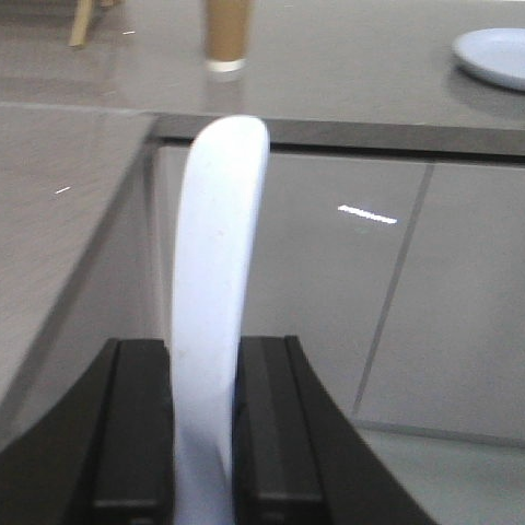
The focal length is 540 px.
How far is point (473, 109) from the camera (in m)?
0.784
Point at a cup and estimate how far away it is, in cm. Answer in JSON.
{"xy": [232, 51], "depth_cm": 91.0}
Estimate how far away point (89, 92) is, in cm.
86.2
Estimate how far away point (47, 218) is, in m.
0.609
